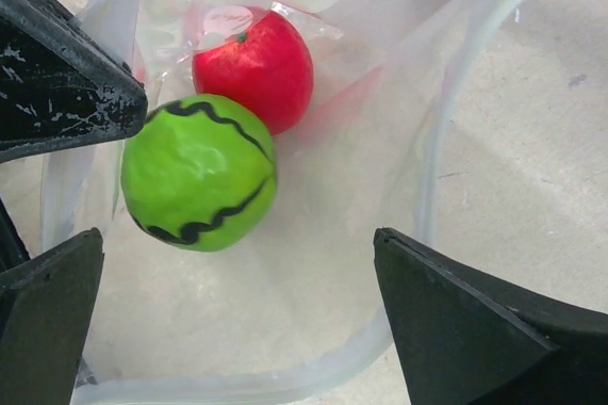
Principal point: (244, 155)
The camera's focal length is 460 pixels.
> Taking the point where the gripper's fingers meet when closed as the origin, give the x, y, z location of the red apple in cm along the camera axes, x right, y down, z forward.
[0.8, -7.0, 9.1]
